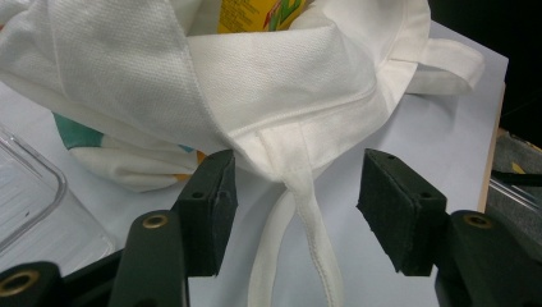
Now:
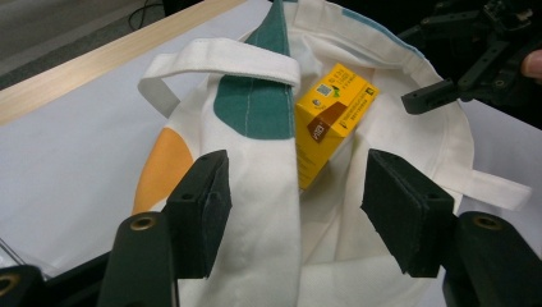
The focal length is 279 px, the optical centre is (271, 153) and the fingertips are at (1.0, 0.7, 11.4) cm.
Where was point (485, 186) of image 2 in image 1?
[439, 51]
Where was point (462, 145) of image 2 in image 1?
[419, 20]
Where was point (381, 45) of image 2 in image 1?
out of view
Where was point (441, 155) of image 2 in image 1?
[399, 34]
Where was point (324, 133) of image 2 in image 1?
out of view
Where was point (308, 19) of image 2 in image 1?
out of view
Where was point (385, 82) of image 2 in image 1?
out of view
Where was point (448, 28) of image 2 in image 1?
out of view
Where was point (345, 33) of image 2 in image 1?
out of view
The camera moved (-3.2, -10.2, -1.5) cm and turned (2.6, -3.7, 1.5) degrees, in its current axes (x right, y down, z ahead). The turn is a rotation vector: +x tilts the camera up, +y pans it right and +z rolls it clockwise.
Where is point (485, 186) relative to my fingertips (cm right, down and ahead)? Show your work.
Same point in image 1: (439, 51)
Lens distortion: small
Without the rotation = (439, 51) rotated by (-2.6, 3.7, -1.5) degrees = (459, 57)
Parallax in y = 57 - 186 = -129 px
Pixels from centre = 57 - 153 = -96 px
Depth = (focal length * move down - pixels from centre * move ahead) / parallax = (279 * (-10.2) - (-96) * (-1.5)) / (-129) = (-2845.8 - 144) / (-129) = -2989.8 / (-129) = 23.2 cm
Right of the camera ≈ 18.0 cm
Down from the camera ≈ 2.7 cm
Offset = (right, down, depth) - fingertips = (18.0, 2.7, 23.2) - (1.0, 0.7, 11.4) = (17.0, 2.0, 11.8) cm
Between the fingers? no
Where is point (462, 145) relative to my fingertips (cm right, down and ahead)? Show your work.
Same point in image 1: (419, 20)
Lens distortion: small
Without the rotation = (419, 20) rotated by (-2.6, 3.7, -1.5) degrees = (436, 27)
Parallax in y = 27 - 145 = -118 px
Pixels from centre = 27 - 153 = -126 px
Depth = (focal length * move down - pixels from centre * move ahead) / parallax = (279 * (-10.2) - (-126) * (-1.5)) / (-118) = (-2845.8 - 189) / (-118) = -3034.8 / (-118) = 25.7 cm
Right of the camera ≈ 17.8 cm
Down from the camera ≈ -0.8 cm
Offset = (right, down, depth) - fingertips = (17.8, -0.8, 25.7) - (1.0, 0.7, 11.4) = (16.8, -1.5, 14.3) cm
Between the fingers? no
